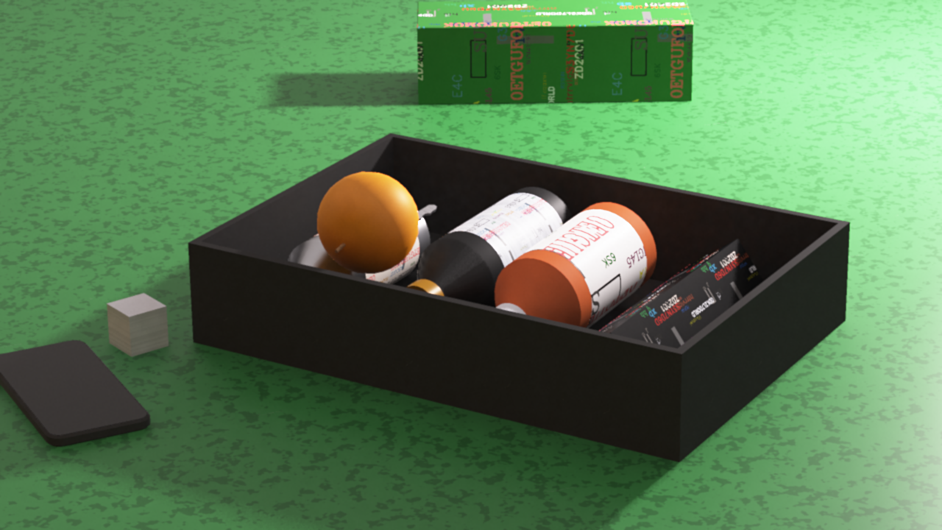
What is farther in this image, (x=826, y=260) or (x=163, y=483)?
(x=826, y=260)

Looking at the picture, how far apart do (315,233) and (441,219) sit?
117 mm

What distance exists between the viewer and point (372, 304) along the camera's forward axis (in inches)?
71.23

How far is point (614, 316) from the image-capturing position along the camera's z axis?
6.336 feet

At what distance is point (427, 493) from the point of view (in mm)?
1686

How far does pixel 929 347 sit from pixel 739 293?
0.14 meters

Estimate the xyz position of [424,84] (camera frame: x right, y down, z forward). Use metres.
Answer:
(-0.041, -0.157, 2.367)

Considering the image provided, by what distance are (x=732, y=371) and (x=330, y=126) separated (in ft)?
2.14

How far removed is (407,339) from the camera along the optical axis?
5.918 ft

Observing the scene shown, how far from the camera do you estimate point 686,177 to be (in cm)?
220.0

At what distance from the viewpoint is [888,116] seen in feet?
7.66

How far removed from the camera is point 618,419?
1.74 meters

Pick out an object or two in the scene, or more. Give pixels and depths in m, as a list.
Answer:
- phone (70, 394): 1.807 m
- box (554, 51): 2.358 m

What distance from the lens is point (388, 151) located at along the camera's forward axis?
6.801 ft

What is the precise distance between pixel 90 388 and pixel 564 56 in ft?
2.27

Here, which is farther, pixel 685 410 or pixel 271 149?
pixel 271 149

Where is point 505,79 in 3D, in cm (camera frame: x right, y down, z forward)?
(3.0, -16.1, 236.7)

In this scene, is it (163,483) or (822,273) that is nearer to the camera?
(163,483)
